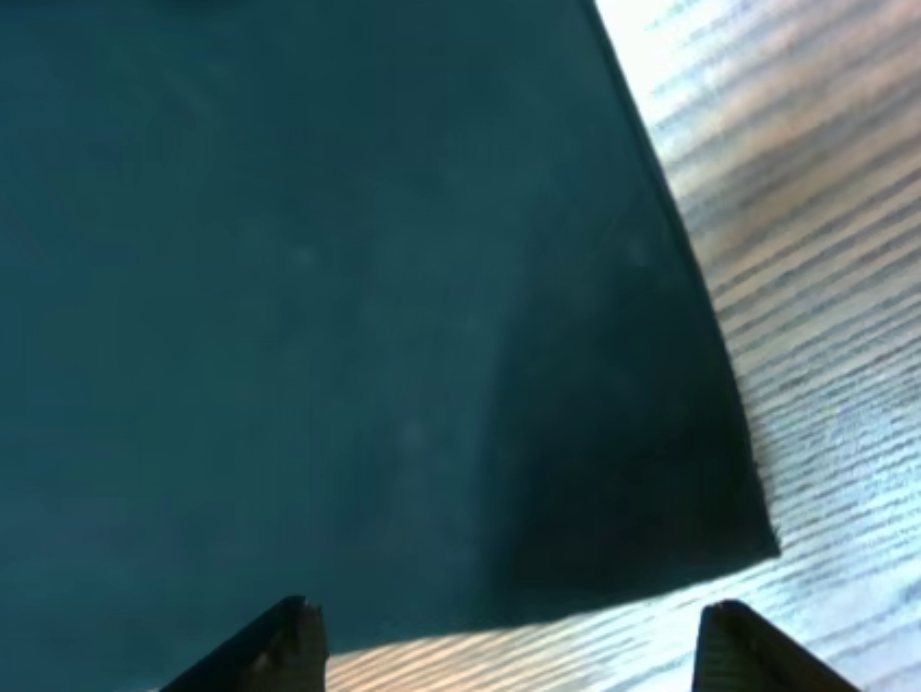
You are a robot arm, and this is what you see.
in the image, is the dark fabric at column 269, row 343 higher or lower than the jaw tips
higher
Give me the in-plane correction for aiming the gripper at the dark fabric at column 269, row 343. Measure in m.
0.056 meters left, 0.010 meters up
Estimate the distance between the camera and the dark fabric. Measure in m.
0.164 meters
